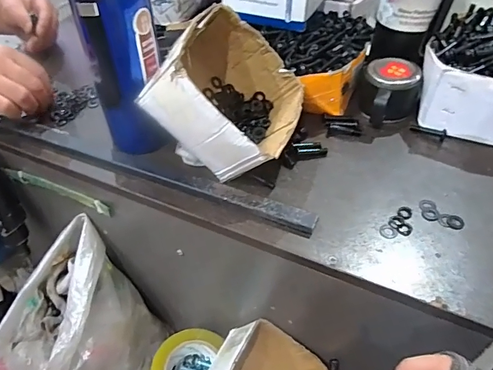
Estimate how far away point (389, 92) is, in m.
0.460
